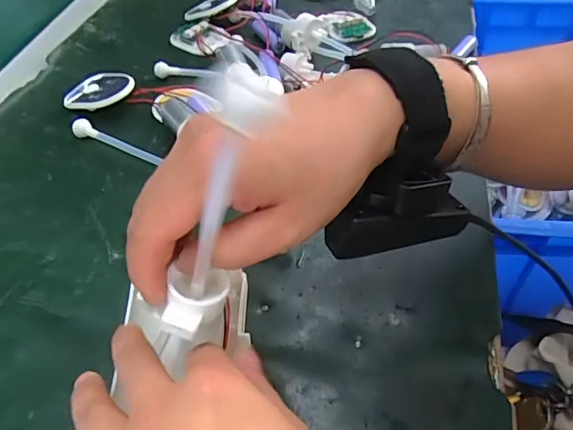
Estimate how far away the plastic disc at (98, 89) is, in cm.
41.6
